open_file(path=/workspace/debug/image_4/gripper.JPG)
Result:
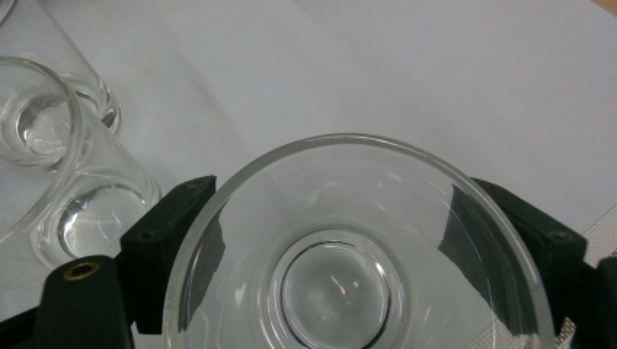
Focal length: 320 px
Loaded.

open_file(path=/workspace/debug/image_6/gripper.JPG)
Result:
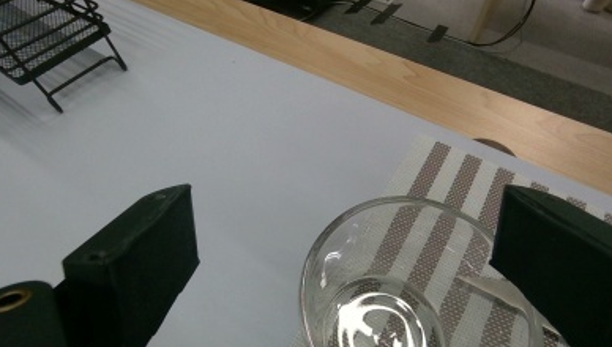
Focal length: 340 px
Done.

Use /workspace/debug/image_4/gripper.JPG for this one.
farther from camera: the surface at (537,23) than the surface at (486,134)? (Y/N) Y
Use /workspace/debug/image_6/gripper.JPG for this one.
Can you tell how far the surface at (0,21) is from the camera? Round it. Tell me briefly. 13 in, roughly.
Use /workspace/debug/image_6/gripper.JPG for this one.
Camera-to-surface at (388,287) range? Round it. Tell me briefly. Somewhere near 7 in.
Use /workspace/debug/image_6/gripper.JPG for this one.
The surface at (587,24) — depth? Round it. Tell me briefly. It's about 54 in away.
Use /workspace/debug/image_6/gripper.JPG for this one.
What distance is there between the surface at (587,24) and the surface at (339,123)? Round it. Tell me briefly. 67 in or so.
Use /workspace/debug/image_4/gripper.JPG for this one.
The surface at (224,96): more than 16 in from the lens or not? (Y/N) N
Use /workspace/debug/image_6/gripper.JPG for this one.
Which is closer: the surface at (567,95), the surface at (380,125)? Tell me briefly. The surface at (380,125) is closer to the camera.
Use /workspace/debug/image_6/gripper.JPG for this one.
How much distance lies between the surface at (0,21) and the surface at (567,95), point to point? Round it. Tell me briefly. They're about 58 in apart.
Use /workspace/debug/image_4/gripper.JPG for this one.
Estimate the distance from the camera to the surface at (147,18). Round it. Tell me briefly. Looks like 9 in.
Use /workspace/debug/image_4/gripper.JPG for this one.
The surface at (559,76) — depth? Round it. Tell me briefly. The surface at (559,76) sits about 8 in away.
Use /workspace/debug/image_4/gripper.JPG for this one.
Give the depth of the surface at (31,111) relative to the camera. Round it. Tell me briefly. 7 in.
